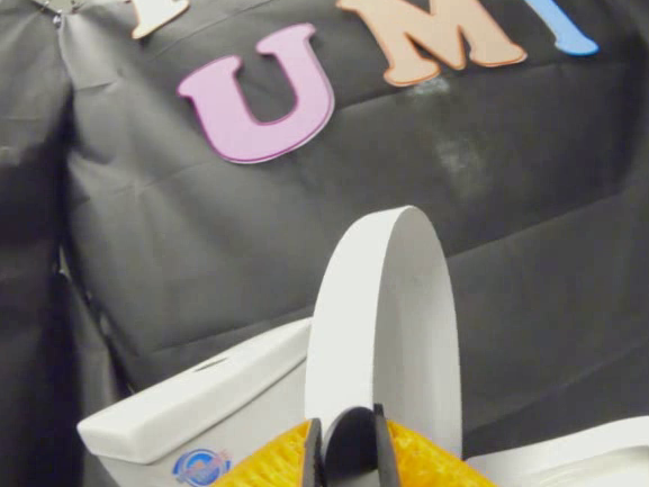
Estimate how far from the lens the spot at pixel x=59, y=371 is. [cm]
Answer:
around 47.1 centimeters
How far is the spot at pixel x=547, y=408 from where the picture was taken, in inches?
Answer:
around 22.7 inches
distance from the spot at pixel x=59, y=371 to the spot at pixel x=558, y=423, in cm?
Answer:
around 96.9 centimeters
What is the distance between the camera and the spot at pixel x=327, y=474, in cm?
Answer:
around 10.6 centimeters
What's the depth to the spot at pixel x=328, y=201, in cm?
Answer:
around 66.2 centimeters
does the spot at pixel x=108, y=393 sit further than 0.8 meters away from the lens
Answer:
no
